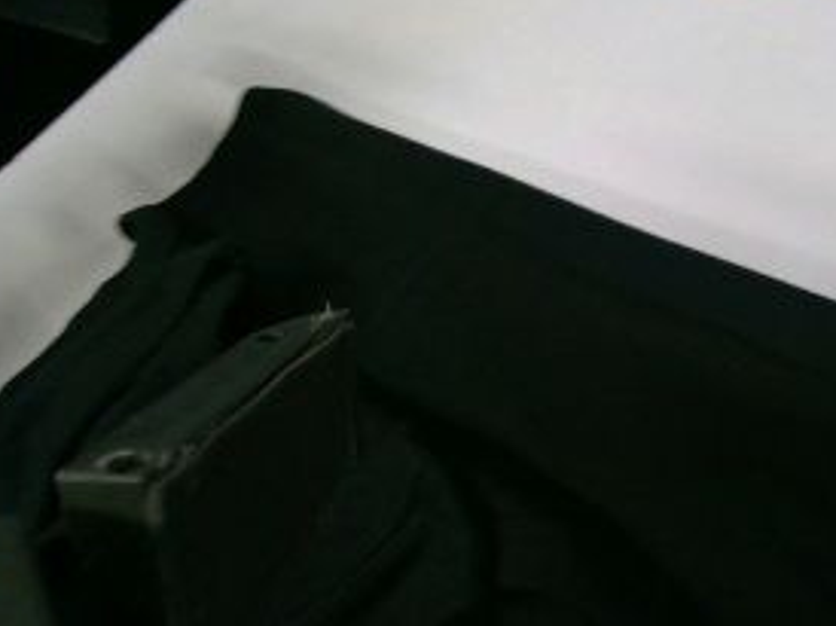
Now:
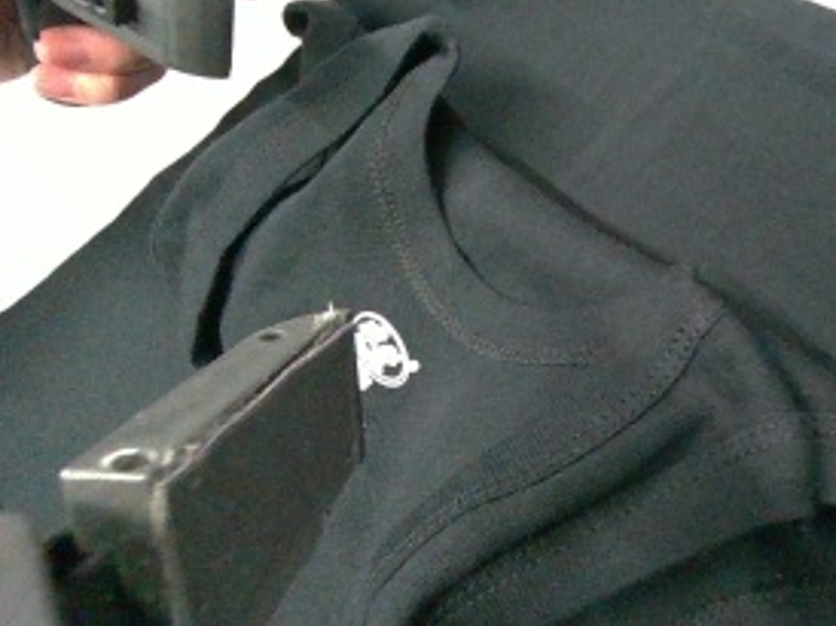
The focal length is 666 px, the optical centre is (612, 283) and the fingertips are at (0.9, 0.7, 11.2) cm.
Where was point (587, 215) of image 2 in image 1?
[367, 378]
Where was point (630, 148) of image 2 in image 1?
[398, 319]
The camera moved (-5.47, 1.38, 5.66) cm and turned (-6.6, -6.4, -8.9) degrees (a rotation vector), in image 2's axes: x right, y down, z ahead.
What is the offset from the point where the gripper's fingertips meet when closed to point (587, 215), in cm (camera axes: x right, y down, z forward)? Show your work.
Match in image 1: (367, 378)
Lens distortion: small
Without the rotation = (367, 378) rotated by (6.6, 6.4, 8.9) degrees = (444, 267)
Shift in x = 444 - 587 = -143 px
Pixels from centre = 444 - 612 = -168 px
Depth = (focal length * move right - pixels from centre * move ahead) / shift = (666 * (-5.47) - (-168) * 5.66) / (-143) = (-3643.02 - (-950.88)) / (-143) = -2692.14 / (-143) = 18.8 cm
Right of the camera = (x - centre x) * depth / focal length = (587 - 612) * 18.8 / 666 = -0.7 cm
Down from the camera = (y - centre y) * depth / focal length = (215 - 283) * 18.8 / 666 = -1.9 cm
Offset = (right, down, depth) - fingertips = (-0.7, -1.9, 18.8) - (0.9, 0.7, 11.2) = (-1.6, -2.6, 7.6) cm
Would closing now pinch that exact spot? no
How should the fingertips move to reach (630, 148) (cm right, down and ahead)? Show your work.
Match in image 1: (398, 319)
Lens distortion: small
Without the rotation = (398, 319) rotated by (6.6, 6.4, 8.9) degrees = (480, 215)
Shift in x = 480 - 630 = -150 px
Pixels from centre = 480 - 612 = -132 px
Depth = (focal length * move right - pixels from centre * move ahead) / shift = (666 * (-5.47) - (-132) * 5.66) / (-150) = (-3643.02 - (-747.12)) / (-150) = -2895.9 / (-150) = 19.3 cm
Right of the camera = (x - centre x) * depth / focal length = (630 - 612) * 19.3 / 666 = 0.5 cm
Down from the camera = (y - centre y) * depth / focal length = (148 - 283) * 19.3 / 666 = -3.9 cm
Offset = (right, down, depth) - fingertips = (0.5, -3.9, 19.3) - (0.9, 0.7, 11.2) = (-0.4, -4.6, 8.1) cm
Would closing now pinch that exact spot? no
